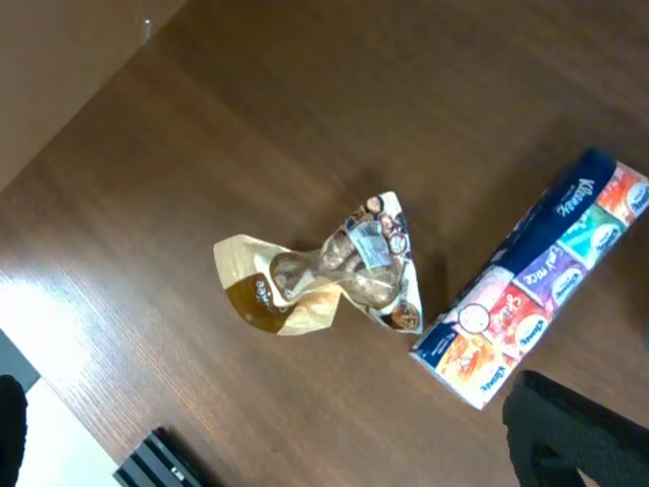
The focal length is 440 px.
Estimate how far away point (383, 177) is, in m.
0.497
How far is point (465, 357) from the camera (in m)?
0.392
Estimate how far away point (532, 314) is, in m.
0.392
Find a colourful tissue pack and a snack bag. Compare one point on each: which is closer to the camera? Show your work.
Colourful tissue pack: pixel (472, 346), depth ~ 39.2 cm
Snack bag: pixel (287, 284), depth ~ 43.8 cm
Depths: 39.2 < 43.8
Answer: colourful tissue pack
